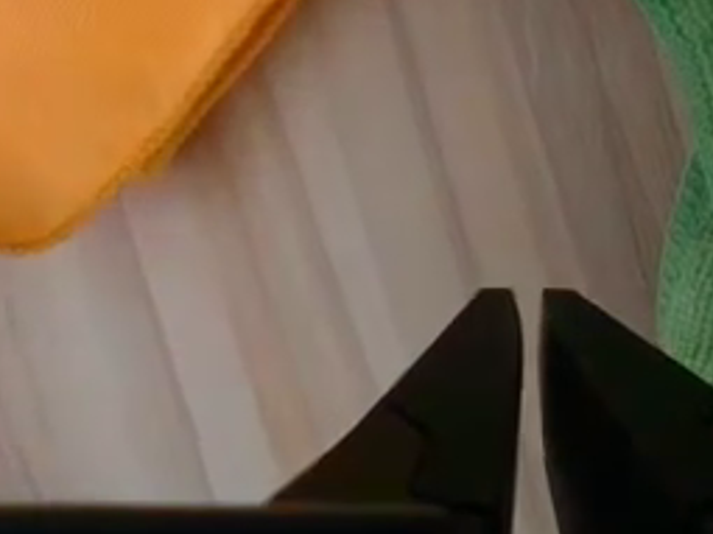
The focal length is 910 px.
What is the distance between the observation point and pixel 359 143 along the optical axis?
199 millimetres

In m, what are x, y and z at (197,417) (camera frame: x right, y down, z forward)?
(-0.040, 0.038, 0.241)

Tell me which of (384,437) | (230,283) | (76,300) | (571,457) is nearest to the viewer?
(384,437)

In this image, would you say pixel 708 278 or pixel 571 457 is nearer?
pixel 571 457

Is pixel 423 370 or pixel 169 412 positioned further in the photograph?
pixel 169 412

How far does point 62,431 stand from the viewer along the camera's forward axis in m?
0.271

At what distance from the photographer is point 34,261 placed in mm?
263

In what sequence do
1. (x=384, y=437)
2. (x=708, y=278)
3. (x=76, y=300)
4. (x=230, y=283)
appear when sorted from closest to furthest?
(x=384, y=437) → (x=708, y=278) → (x=230, y=283) → (x=76, y=300)

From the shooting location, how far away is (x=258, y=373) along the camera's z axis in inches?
8.95

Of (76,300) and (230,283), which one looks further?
(76,300)

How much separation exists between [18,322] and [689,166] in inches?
7.79

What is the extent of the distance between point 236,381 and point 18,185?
0.261 ft

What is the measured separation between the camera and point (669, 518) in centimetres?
6.4

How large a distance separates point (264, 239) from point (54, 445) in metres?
0.102

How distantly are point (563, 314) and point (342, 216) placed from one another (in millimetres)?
113

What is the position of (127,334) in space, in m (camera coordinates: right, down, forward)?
(-0.060, 0.017, 0.249)

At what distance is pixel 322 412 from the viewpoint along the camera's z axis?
0.219 m

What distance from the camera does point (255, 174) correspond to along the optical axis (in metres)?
0.215

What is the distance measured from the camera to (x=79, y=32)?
9.17 inches

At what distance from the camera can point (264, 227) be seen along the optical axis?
0.713 ft

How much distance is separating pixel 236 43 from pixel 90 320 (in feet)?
0.314

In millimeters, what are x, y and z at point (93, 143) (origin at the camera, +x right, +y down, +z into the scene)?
(-66, -32, 235)
